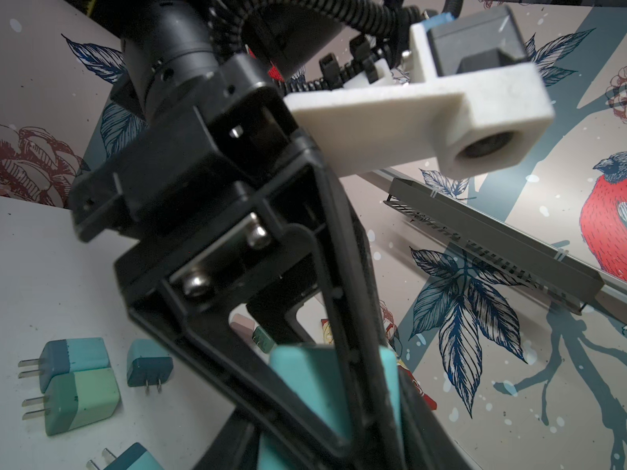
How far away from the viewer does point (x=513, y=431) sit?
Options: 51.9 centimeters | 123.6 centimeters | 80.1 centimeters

51.9 centimeters

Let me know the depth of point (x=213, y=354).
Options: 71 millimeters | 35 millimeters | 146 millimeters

71 millimeters

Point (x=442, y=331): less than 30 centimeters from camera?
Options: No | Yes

No

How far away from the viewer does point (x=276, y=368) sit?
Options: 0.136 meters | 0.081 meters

0.081 meters

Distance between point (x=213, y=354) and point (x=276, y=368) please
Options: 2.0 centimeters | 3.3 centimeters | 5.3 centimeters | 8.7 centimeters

2.0 centimeters

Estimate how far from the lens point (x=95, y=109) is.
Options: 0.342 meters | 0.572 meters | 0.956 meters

0.572 meters

